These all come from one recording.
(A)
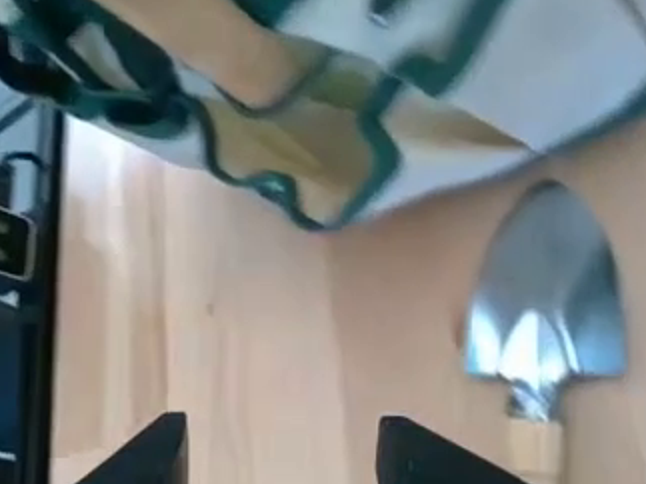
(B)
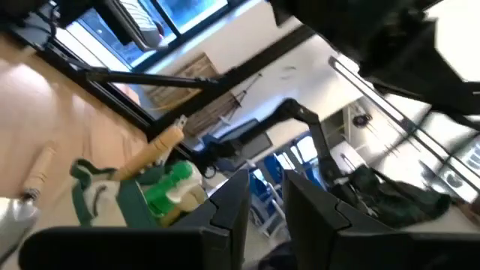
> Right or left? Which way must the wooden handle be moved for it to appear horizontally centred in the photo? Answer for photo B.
Right.
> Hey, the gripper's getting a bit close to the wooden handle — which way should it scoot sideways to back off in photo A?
Left.
